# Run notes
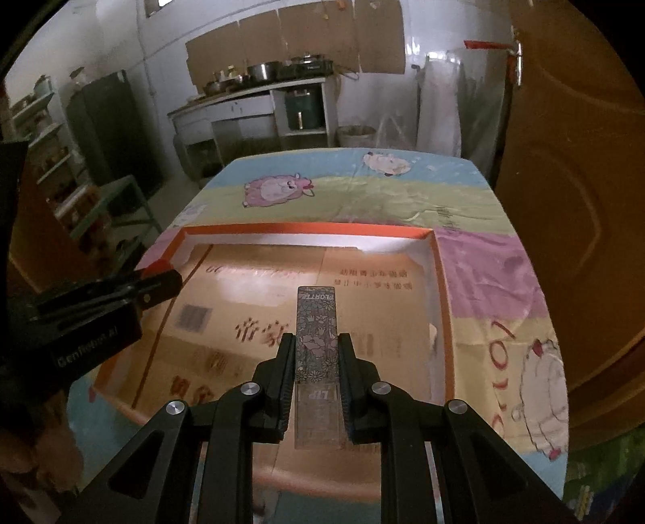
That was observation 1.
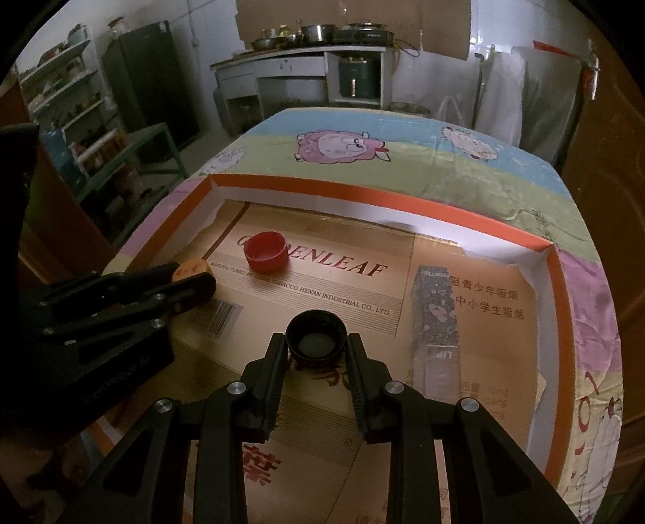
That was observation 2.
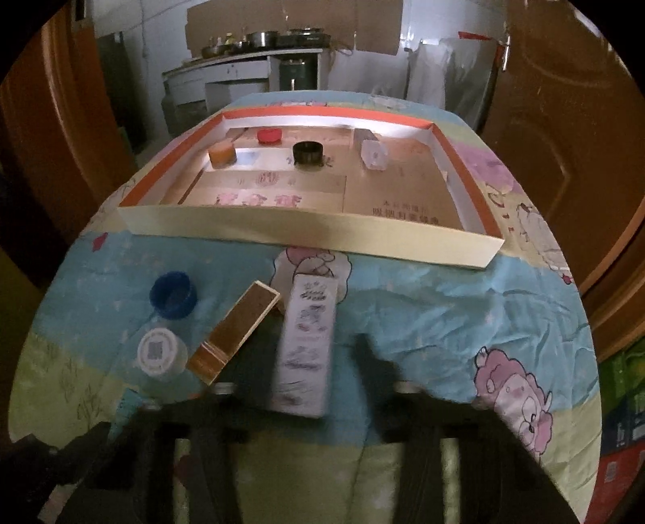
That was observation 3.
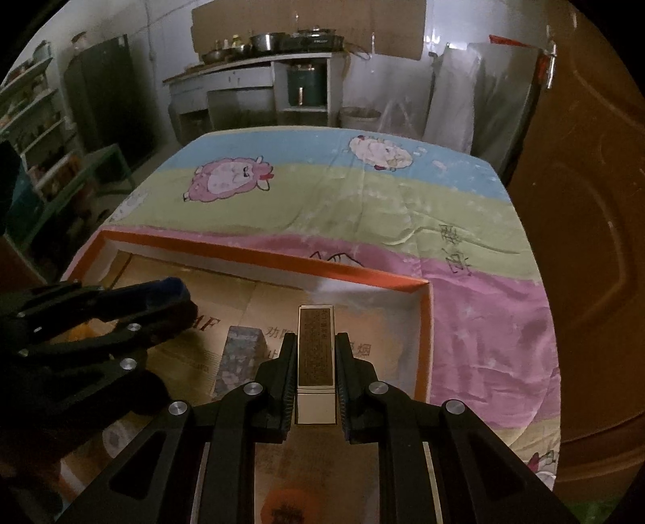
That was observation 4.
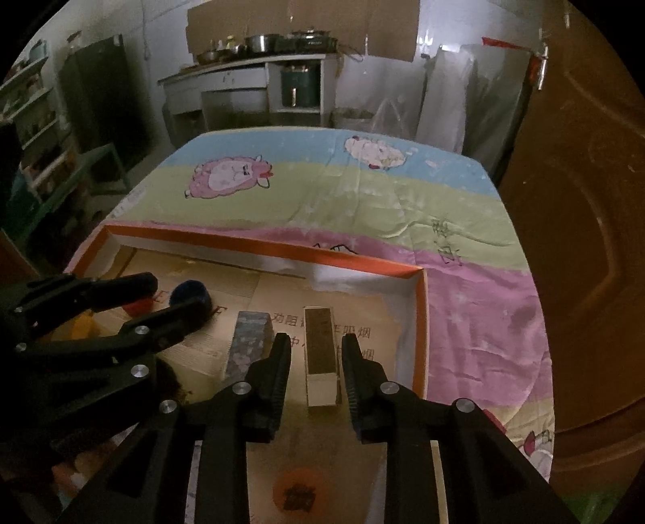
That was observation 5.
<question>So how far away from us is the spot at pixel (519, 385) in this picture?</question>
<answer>12.4 cm</answer>
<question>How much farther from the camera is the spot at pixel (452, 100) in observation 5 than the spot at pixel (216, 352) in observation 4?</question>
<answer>63.4 cm</answer>
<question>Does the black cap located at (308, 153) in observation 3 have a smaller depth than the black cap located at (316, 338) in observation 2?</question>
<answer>no</answer>
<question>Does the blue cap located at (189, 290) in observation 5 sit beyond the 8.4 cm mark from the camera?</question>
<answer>yes</answer>
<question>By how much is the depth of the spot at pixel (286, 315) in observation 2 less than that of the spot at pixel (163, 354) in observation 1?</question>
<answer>5.4 cm</answer>
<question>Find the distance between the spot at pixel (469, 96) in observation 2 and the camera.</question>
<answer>111.7 cm</answer>
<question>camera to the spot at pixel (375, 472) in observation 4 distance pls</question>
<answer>9.7 cm</answer>
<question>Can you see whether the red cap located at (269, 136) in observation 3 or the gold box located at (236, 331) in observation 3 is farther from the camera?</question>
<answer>the red cap</answer>
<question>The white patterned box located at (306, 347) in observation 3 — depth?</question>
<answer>11.5 cm</answer>
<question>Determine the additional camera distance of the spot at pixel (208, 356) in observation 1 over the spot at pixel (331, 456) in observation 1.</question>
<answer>5.8 cm</answer>
